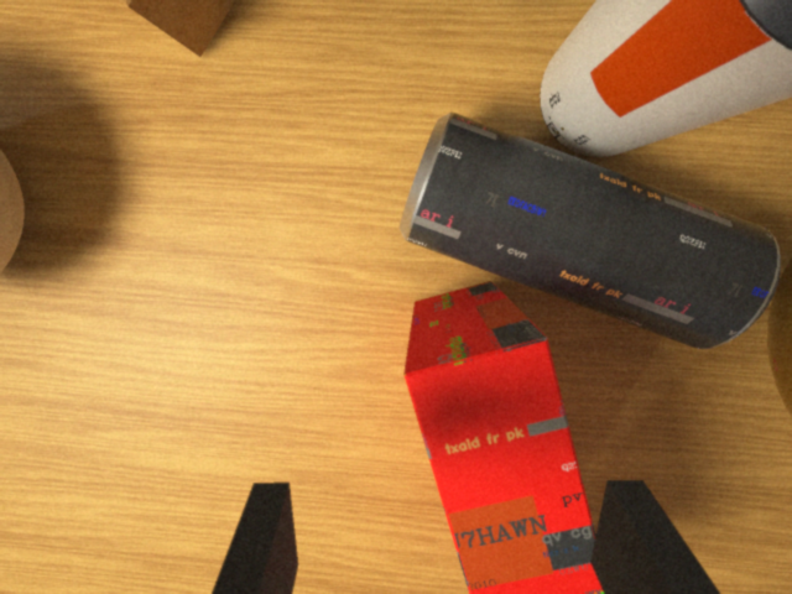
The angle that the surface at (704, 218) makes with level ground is 47°.
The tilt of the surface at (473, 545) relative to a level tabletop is 0°.
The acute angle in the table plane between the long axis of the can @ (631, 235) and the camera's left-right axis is 20°.
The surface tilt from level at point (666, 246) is 10°.
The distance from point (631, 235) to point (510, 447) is 3.5 inches.
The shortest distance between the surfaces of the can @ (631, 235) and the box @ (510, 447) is 0.2 inches.
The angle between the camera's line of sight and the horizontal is 79°.
